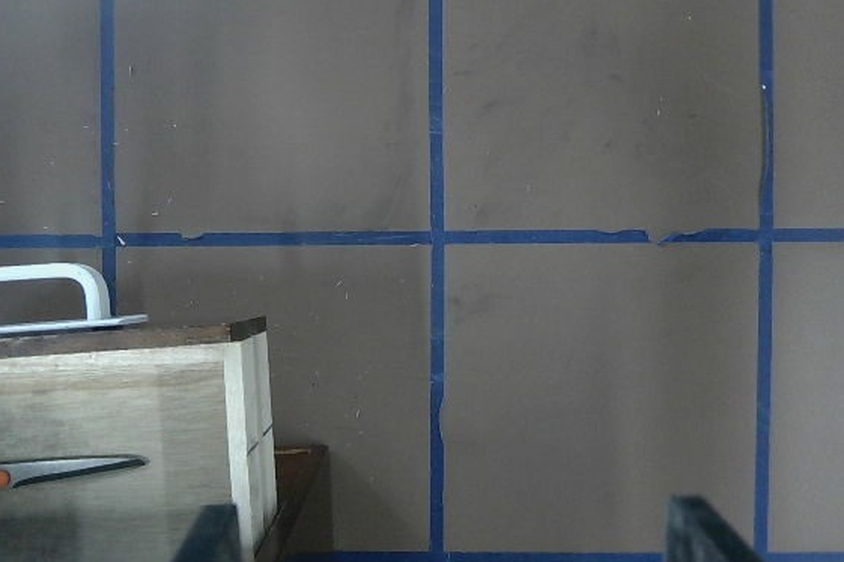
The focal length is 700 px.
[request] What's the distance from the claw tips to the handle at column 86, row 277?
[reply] 429 millimetres.
